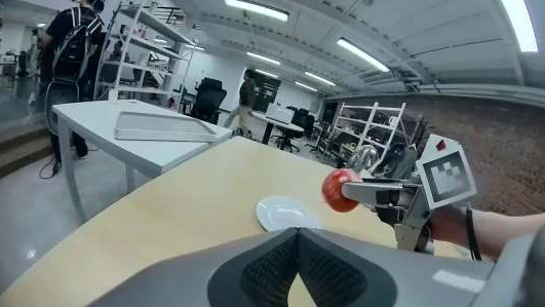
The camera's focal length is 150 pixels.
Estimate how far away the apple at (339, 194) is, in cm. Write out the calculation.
Actual span ≈ 7.9 cm
Edges: (337, 211), (343, 168)
Span in the image = sqrt((343 - 337)^2 + (211 - 168)^2) = 43 px
Distance = focal length * actual span / span in the image = 150 * 7.9 / 43 = 27.6 cm
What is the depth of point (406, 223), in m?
0.170
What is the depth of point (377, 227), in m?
0.422
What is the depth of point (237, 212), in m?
0.304
